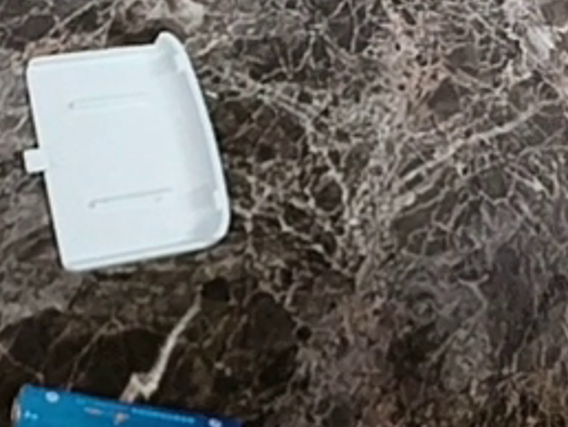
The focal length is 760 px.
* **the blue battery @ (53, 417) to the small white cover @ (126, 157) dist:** 5.7 centimeters
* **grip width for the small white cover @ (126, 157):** 3.9 centimeters
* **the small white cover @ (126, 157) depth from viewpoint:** 15.8 centimeters
